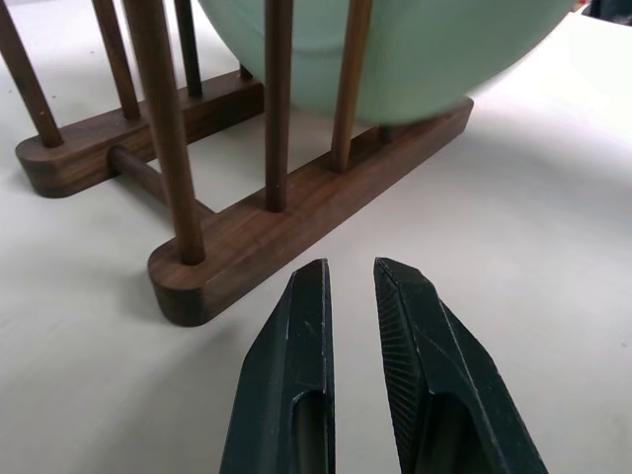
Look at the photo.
measured depth of the spot at (215, 83): 0.23 m
lens-to-spot at (216, 329) distance: 0.13 m
camera range to the spot at (172, 170): 0.11 m
the spot at (559, 285) range from camera: 0.16 m
the spot at (63, 155) vs the spot at (459, 146) closest: The spot at (63, 155)
the spot at (124, 407) z-depth: 0.11 m
3D dist the spot at (559, 285) to the spot at (63, 155): 0.22 m
Euclidean the spot at (124, 407)–the spot at (459, 146): 0.22 m
